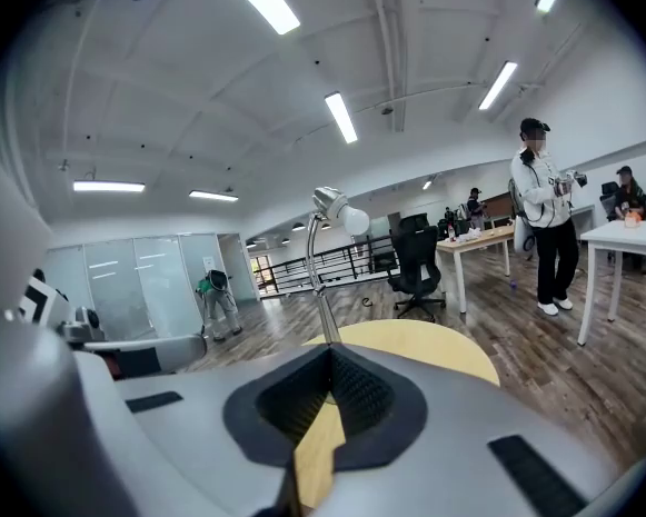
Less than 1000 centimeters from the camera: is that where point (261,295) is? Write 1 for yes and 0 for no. 1
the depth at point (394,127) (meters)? around 3.118 meters
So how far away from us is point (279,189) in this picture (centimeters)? around 466.8 centimeters
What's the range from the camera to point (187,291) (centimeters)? around 344.3 centimeters
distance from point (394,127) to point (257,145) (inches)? around 124.0 inches
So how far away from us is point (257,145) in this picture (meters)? around 3.303 meters
